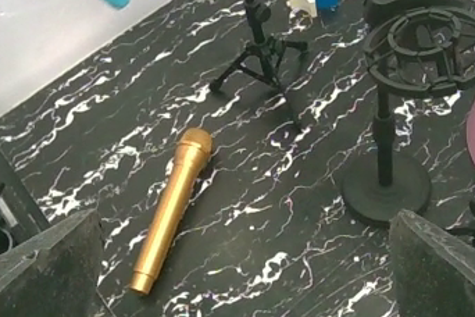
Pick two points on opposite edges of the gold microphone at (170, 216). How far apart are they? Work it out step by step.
True span ≈ 23.1 cm
Endpoints: (143, 294), (201, 129)
Span in the image = √((201 − 143)² + (294 − 129)²) = 175 px
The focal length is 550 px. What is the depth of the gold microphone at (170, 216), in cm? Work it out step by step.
Distance = focal length × true span / span in the image = 550 × 23.1 / 175 = 72.6 cm
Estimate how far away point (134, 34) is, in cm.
97.3
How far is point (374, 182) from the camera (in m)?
0.674
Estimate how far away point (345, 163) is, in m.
0.718
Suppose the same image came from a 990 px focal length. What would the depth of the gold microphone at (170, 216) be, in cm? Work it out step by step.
Distance = focal length × true span / span in the image = 990 × 23.1 / 175 = 130.7 cm
